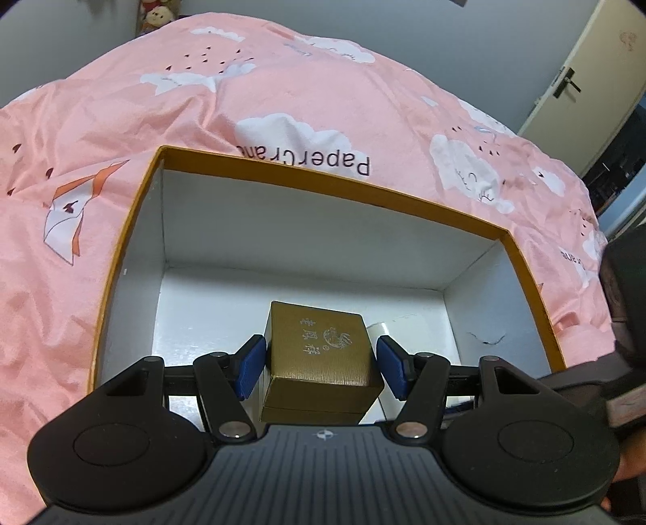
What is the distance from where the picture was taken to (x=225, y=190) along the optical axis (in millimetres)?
183

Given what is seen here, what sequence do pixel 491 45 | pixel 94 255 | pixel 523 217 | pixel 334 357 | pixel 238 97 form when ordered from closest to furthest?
pixel 334 357, pixel 94 255, pixel 238 97, pixel 523 217, pixel 491 45

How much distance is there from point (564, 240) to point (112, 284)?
2.577ft

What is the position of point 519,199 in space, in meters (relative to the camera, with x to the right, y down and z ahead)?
(0.425, -0.155, 0.546)

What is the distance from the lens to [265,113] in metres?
0.326

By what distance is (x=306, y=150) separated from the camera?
1.082 feet

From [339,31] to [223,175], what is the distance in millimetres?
1739

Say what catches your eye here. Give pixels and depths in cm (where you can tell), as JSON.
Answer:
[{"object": "dark scuff", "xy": [485, 343], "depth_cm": 26.4}, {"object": "small gold box", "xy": [320, 351], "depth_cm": 14.1}, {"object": "pink quilt", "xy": [282, 93], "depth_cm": 34.4}, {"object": "large orange-rimmed box", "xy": [133, 225], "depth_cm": 13.3}, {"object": "door", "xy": [585, 81]}]

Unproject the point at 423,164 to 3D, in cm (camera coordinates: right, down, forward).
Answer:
(12.6, -13.4, 35.3)

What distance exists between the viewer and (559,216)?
0.616 m

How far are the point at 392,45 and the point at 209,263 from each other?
1772 mm

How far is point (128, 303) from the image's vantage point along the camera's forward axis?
134mm

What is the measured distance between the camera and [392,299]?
0.296m

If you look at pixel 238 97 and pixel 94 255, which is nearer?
pixel 94 255

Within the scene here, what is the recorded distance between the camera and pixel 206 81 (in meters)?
0.368

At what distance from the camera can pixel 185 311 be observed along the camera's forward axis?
0.213 metres

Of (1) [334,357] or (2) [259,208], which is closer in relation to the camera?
(1) [334,357]

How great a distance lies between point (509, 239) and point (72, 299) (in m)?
0.376
